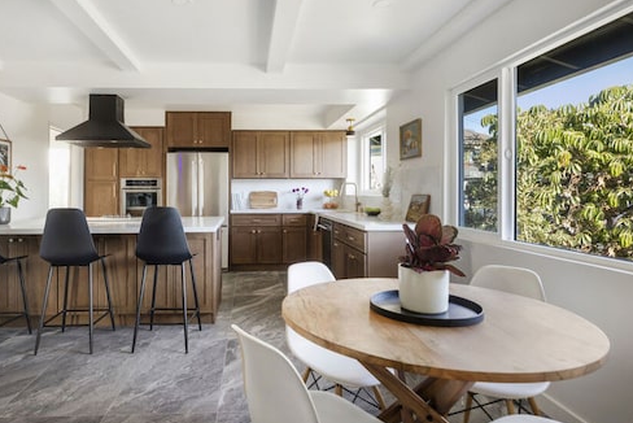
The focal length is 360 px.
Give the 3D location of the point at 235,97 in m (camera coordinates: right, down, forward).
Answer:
(-0.90, -1.24, 3.85)

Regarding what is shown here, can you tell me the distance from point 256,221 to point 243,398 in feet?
12.4

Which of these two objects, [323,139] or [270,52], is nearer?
[270,52]

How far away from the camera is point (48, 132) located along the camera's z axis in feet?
14.0

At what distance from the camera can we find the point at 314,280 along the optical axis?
6.72ft

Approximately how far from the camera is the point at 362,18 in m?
2.65

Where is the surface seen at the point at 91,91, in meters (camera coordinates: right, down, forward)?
(-2.29, -1.22, 3.45)

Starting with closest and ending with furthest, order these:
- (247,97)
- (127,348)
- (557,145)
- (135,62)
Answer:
(557,145), (127,348), (135,62), (247,97)

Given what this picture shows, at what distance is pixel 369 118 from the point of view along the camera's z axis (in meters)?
5.38

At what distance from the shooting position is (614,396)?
1774 mm

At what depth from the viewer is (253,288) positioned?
4.57 m

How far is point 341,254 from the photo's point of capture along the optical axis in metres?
4.11

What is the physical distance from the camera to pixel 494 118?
8.71 ft

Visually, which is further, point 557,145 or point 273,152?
point 273,152

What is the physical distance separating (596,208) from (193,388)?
2.41m

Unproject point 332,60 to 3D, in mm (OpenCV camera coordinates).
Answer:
(145, -1479, 3513)

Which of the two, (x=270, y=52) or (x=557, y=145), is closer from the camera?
(x=557, y=145)

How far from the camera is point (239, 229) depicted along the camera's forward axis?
5646 millimetres

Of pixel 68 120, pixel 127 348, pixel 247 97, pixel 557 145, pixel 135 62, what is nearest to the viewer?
pixel 557 145

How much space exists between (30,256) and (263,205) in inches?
141

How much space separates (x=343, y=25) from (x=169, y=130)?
3.60 m

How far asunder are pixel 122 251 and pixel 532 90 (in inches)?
131

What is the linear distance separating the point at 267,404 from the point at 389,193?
357cm
